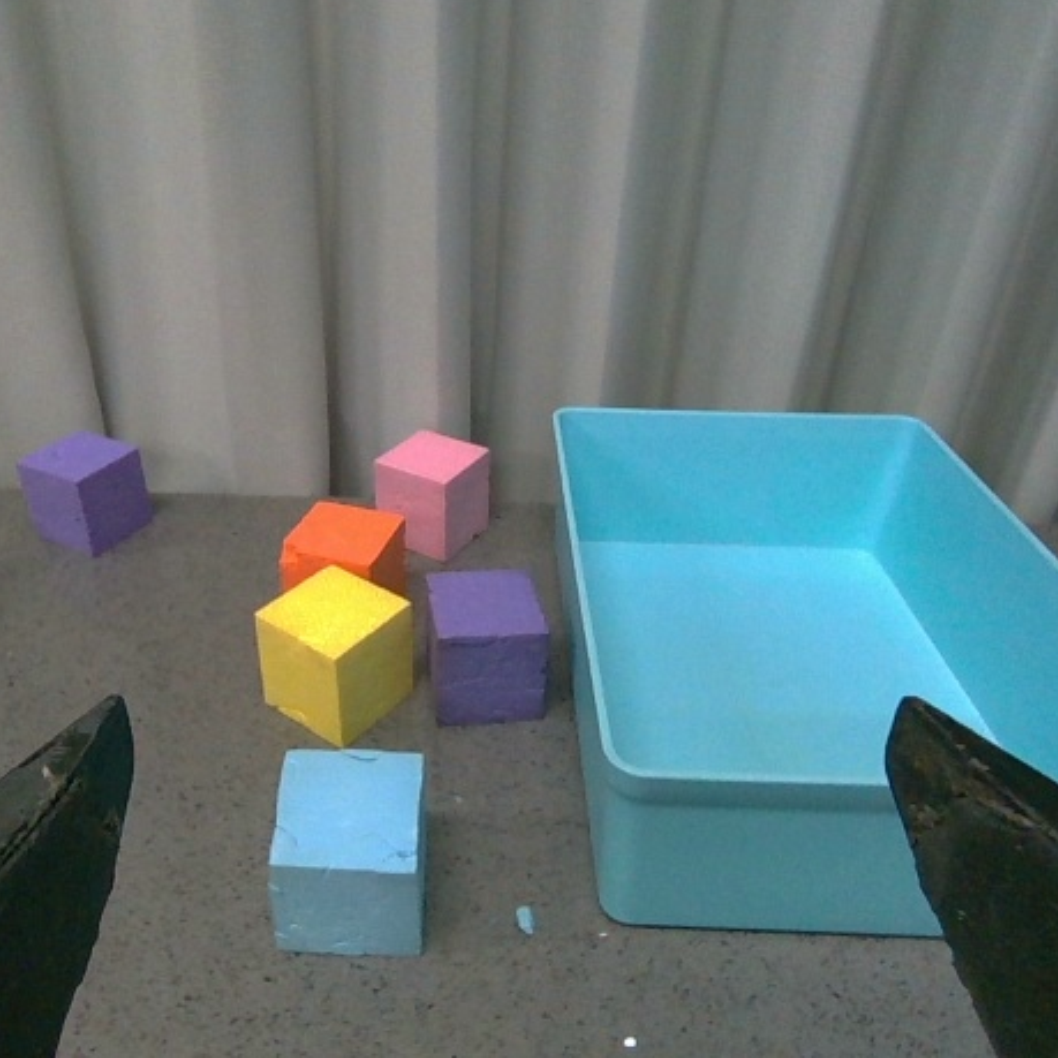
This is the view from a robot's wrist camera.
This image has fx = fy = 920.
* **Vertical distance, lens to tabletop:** 0.352 m
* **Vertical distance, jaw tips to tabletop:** 0.281 m
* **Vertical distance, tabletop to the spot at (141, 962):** 0.000 m
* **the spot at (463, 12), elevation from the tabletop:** 0.331 m
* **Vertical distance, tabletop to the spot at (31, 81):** 0.295 m
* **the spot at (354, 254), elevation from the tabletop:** 0.177 m
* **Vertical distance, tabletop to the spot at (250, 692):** 0.000 m
